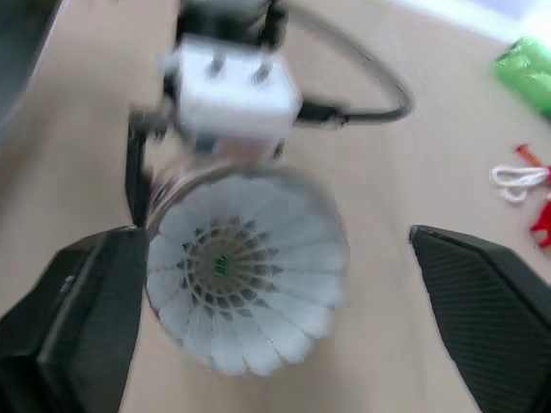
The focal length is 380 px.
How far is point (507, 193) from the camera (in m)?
0.43
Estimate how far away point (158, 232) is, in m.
0.12
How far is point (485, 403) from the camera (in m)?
0.07
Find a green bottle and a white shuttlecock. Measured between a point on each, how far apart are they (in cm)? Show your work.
Green bottle: at (524, 68), depth ~ 55.3 cm
White shuttlecock: at (247, 258), depth ~ 14.3 cm
Gap across the image ~ 47.3 cm
Depth gap = 55.3 - 14.3 = 41.0 cm
Total distance = sqrt(gap across the image**2 + depth gap**2) = sqrt(47.3**2 + 41.0**2) = 62.6 cm
